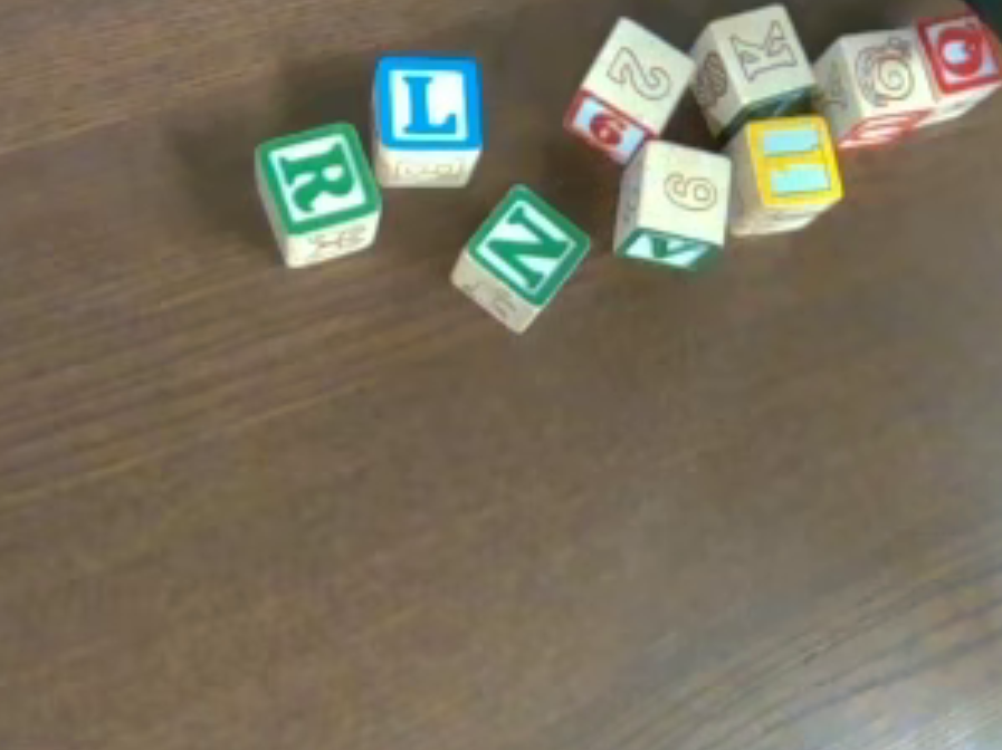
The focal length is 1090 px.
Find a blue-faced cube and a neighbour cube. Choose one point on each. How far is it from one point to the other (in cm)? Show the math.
Blue-faced cube: pixel (430, 102), depth ≈ 33.3 cm
Neighbour cube: pixel (527, 249), depth ≈ 33.4 cm
Gap across the image ≈ 5.4 cm
Depth gap = 33.4 - 33.3 = 0.1 cm
Total distance = √(gap across the image² + depth gap²) = √(5.4² + 0.1²) = 5.4 cm
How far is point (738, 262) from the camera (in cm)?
38.6
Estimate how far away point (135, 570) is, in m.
0.319
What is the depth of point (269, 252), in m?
0.344
